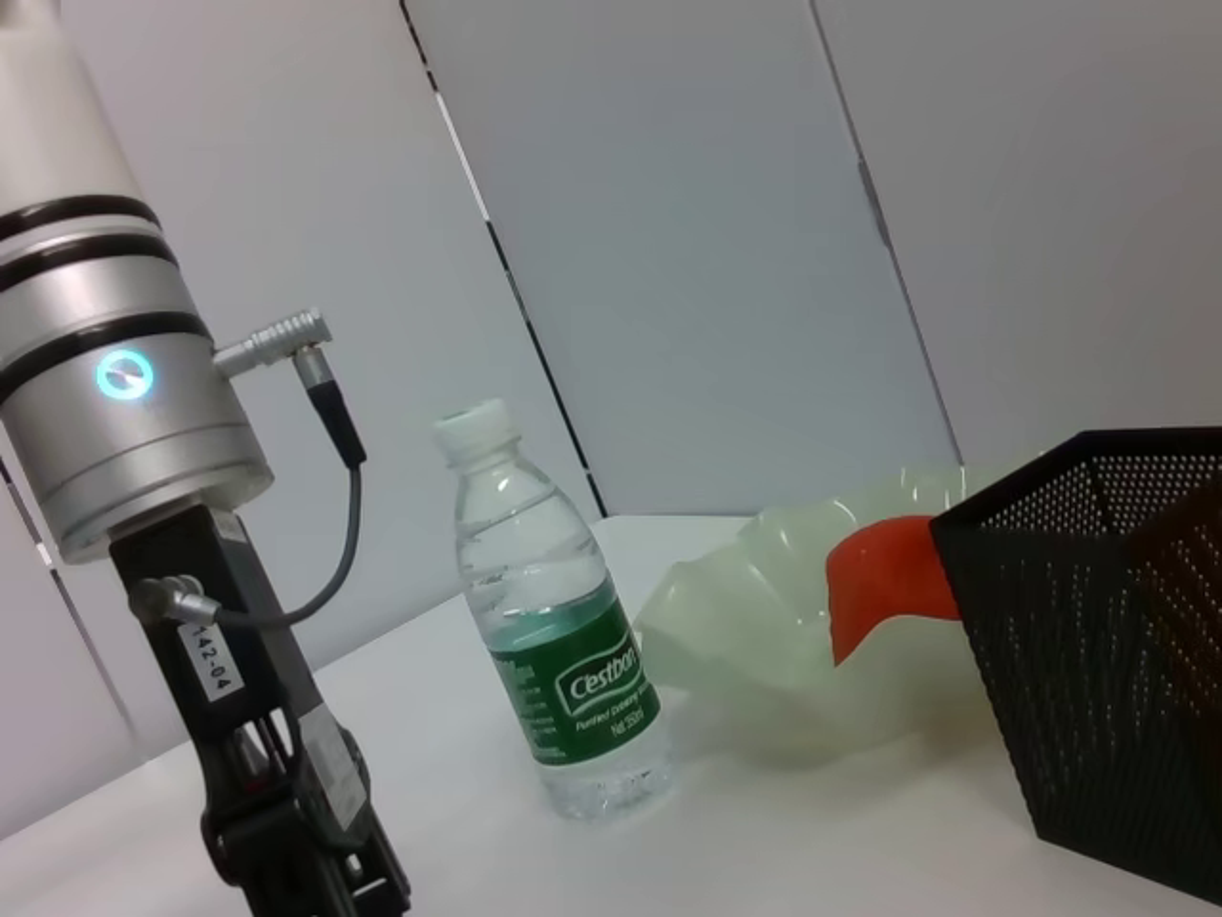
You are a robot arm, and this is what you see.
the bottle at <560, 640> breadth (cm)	5.9
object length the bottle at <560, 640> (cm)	17.6
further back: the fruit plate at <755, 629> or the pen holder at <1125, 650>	fruit plate
